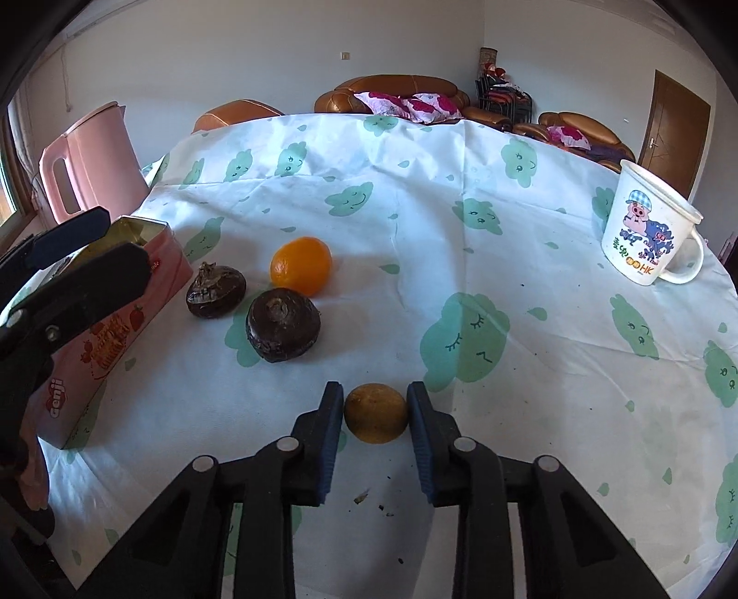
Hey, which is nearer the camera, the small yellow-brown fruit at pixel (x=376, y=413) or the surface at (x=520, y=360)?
small yellow-brown fruit at pixel (x=376, y=413)

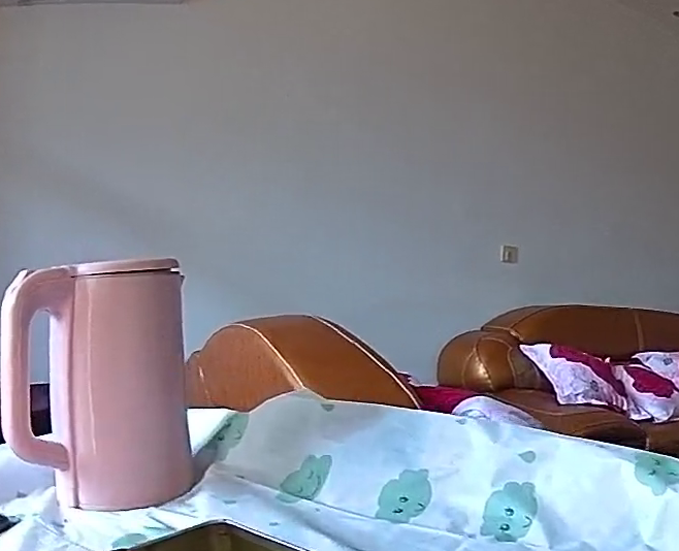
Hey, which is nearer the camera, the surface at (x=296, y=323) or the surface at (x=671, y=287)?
surface at (x=296, y=323)

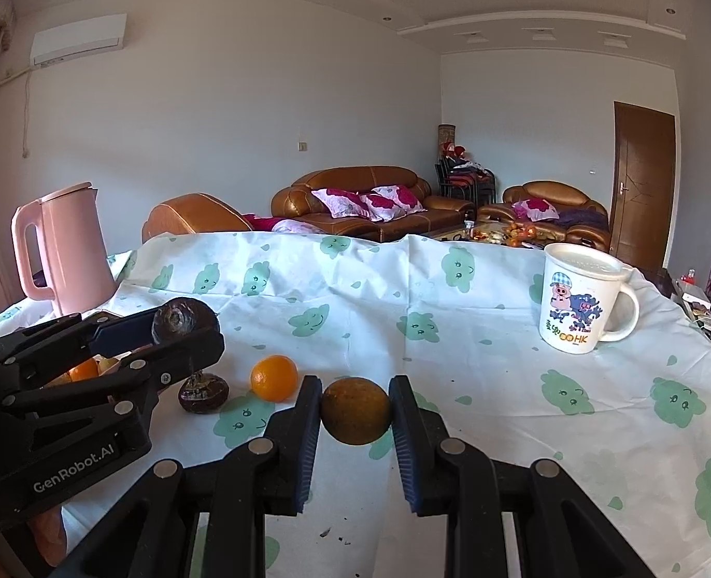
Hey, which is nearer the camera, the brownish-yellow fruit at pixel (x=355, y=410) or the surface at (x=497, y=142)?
brownish-yellow fruit at pixel (x=355, y=410)

